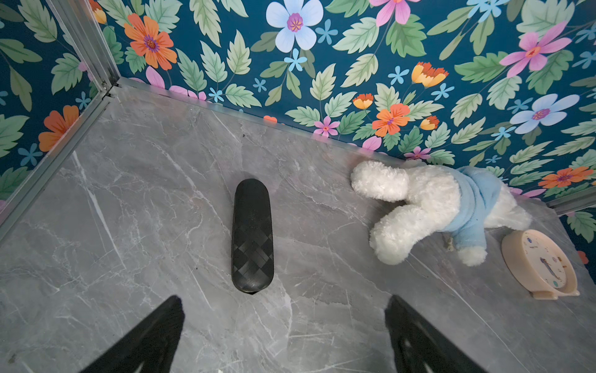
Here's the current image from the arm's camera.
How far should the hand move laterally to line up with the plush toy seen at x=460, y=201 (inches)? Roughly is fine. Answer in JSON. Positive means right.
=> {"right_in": 11}
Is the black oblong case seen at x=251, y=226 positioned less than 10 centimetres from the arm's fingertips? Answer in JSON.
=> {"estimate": false}
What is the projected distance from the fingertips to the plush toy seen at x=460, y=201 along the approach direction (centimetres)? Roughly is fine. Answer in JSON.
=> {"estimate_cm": 24}
